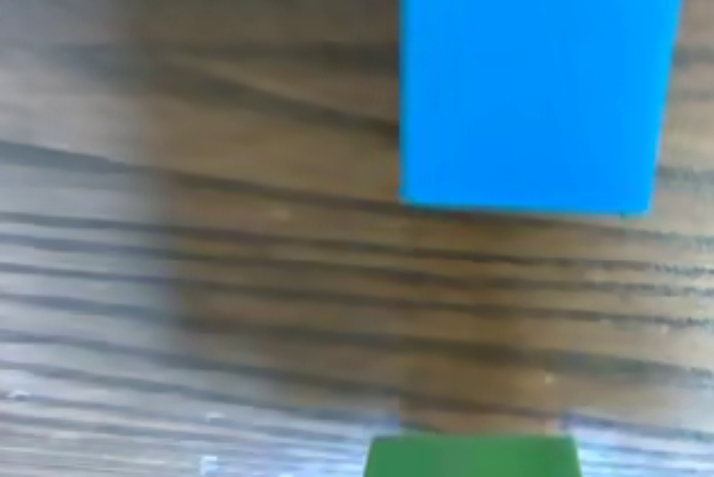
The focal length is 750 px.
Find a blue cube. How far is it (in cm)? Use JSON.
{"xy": [541, 10], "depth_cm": 7.0}
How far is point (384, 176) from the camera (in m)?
0.104
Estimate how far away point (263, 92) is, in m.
0.099
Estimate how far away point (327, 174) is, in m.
0.104
